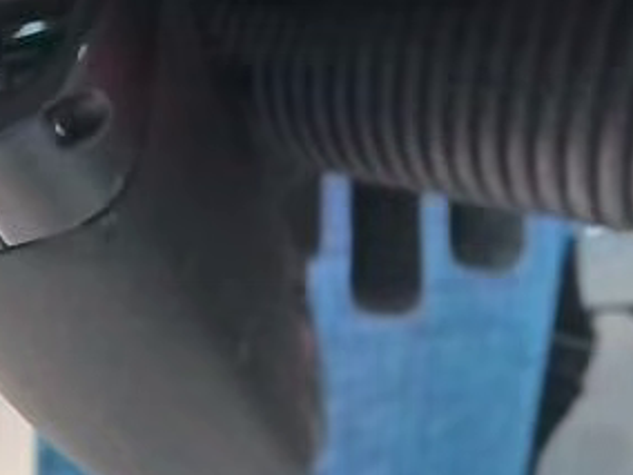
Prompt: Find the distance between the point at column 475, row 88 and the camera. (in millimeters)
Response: roughly 64 millimeters

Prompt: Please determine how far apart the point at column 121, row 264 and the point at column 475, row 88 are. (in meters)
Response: roughly 0.038 meters

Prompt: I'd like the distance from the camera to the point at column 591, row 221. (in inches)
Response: roughly 2.6 inches

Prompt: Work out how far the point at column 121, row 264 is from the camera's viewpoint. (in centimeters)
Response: roughly 6.3 centimeters

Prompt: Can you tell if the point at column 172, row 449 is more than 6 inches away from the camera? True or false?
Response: false

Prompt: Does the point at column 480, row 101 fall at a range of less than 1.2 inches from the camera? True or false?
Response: false

